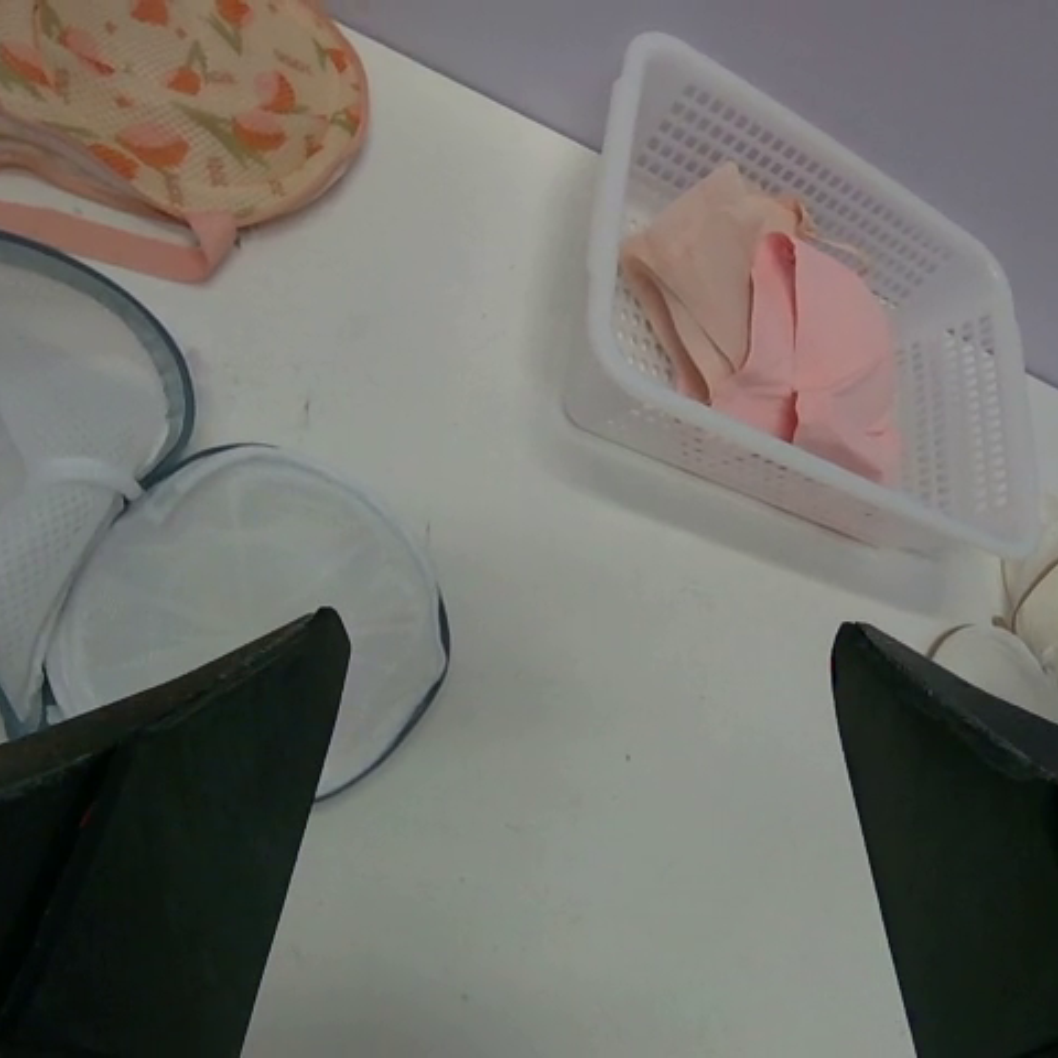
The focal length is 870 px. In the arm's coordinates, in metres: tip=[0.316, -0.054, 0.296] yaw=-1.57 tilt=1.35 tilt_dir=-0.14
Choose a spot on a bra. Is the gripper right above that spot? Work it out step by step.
Bra: pixel (210, 115)
Spot straight below the gripper: (257, 802)
Error right in the picture ≈ -0.088 m
Error up in the picture ≈ 0.318 m
Picture right, in the arm's axes = (cos(yaw), sin(yaw)) = (cos(-1.57), sin(-1.57)) = (0.001, -1.000)
Picture up, in the arm's axes = (-sin(yaw), cos(yaw)) = (1.000, 0.001)
Move = error right · picture right + error up · picture up = -0.088 · (0.001, -1.000) + 0.318 · (1.000, 0.001) = (0.318, 0.088) m
Goal = tip + move = (0.316, -0.054) + (0.318, 0.088) = (0.634, 0.034) m
Length of the move = √(0.318² + 0.088²) = 0.330 m
Lined up (within 0.02 m)? 0.330 ≥ 0.02, so no
